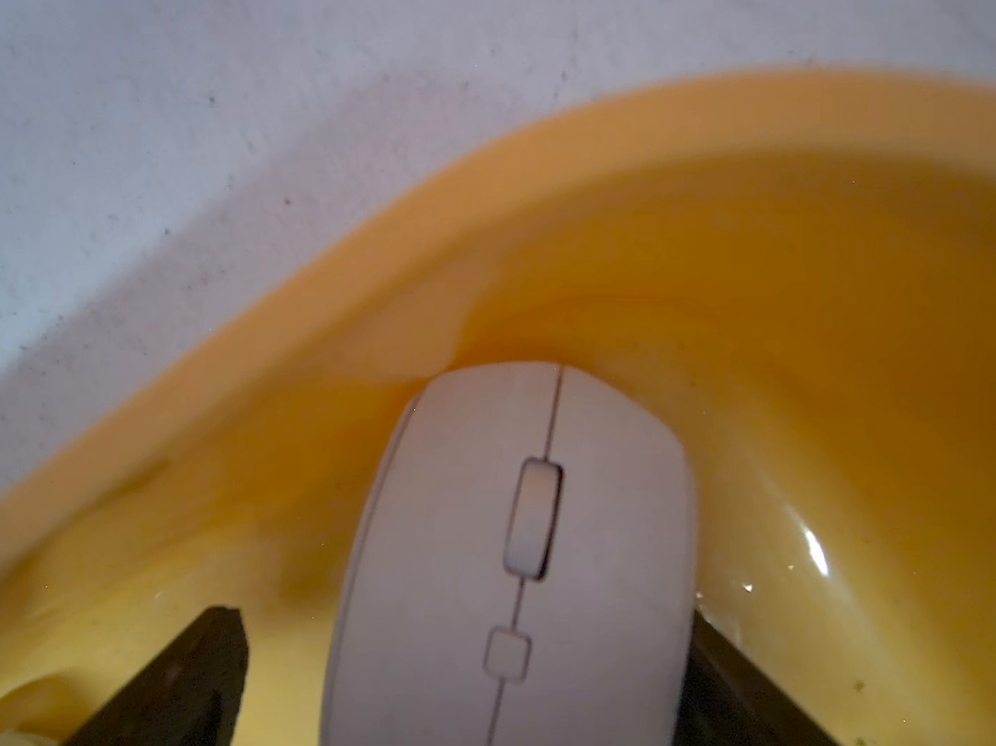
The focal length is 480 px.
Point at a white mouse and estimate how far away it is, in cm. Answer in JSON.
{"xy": [515, 624], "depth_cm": 6.8}
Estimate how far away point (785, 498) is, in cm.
9.4
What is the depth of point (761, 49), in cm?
9.2
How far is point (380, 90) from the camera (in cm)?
10.4
